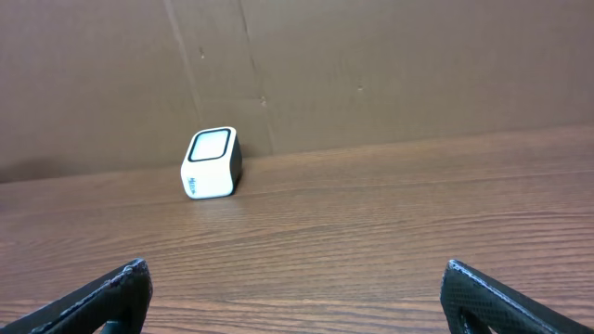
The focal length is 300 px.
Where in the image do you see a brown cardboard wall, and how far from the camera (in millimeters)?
(371, 65), 558 millimeters

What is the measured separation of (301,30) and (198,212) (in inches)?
14.65

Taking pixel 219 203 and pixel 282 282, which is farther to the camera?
pixel 219 203

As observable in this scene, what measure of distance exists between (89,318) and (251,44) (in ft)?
1.878

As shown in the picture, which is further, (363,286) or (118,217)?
(118,217)

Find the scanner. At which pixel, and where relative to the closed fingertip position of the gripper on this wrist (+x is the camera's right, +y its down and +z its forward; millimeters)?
(212,164), offset (-141, -36, 422)

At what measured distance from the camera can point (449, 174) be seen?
1.545 feet

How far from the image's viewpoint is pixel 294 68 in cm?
58.2

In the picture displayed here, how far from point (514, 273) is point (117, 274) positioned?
13.63 inches

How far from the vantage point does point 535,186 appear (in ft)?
1.330

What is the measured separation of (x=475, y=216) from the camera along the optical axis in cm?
37.5

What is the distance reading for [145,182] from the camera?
65.4cm

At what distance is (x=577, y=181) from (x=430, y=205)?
0.200 m

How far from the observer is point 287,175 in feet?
1.849

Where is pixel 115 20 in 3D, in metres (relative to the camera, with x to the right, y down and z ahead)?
(-0.355, -0.288, 0.593)

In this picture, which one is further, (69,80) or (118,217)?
(69,80)

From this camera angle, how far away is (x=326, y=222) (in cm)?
41.8

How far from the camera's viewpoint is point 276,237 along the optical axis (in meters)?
0.405

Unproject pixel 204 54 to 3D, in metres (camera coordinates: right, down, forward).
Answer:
(-0.178, -0.221, 0.596)
